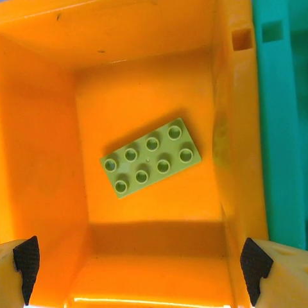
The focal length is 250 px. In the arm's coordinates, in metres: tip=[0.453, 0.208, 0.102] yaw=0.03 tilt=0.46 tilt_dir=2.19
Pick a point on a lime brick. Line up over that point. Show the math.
Lime brick: at (150, 157)
Where the gripper would land: (171, 198)
Offset right in the picture ≈ -0.013 m
Offset up in the picture ≈ 0.029 m
Picture right, in the arm's axes = (cos(yaw), sin(yaw)) = (cos(0.03), sin(0.03)) = (1.000, 0.030)
Picture up, in the arm's axes = (-sin(yaw), cos(yaw)) = (-0.030, 1.000)
Move = offset right * picture right + offset up * picture up = -0.013 * (1.000, 0.030) + 0.029 * (-0.030, 1.000) = (-0.014, 0.029) m
Goal = tip + move = (0.453, 0.208) + (-0.014, 0.029) = (0.439, 0.237) m
Distance to move = sqrt((-0.014)^2 + 0.029^2) = 0.032 m
Lined up already (within 0.02 m)? 0.032 >= 0.02, so no
